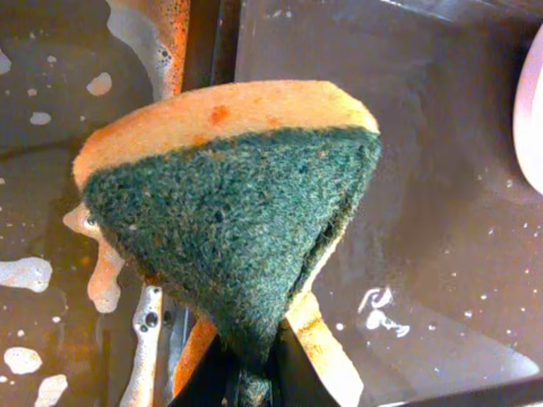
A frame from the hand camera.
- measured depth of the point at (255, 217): 6.8 cm
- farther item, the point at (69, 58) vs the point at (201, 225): The point at (69, 58)
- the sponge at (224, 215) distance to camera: 6.7 cm
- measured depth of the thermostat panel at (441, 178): Not in this picture
